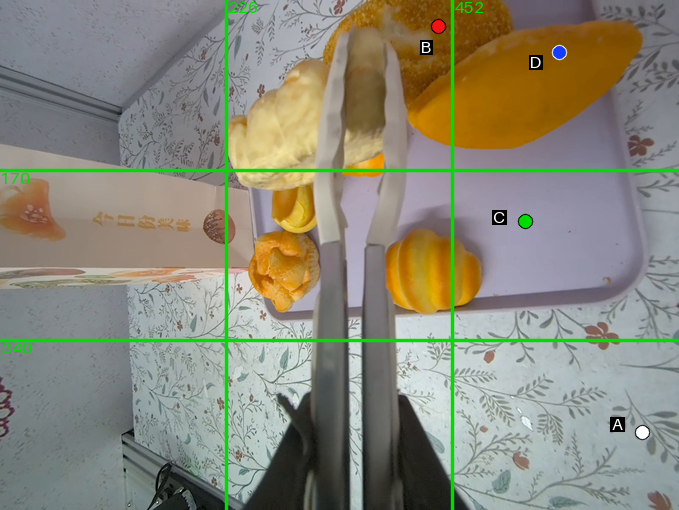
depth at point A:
18.5 cm
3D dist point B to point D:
8.8 cm
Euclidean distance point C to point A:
15.5 cm
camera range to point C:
22.0 cm
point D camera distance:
16.0 cm
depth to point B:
20.7 cm
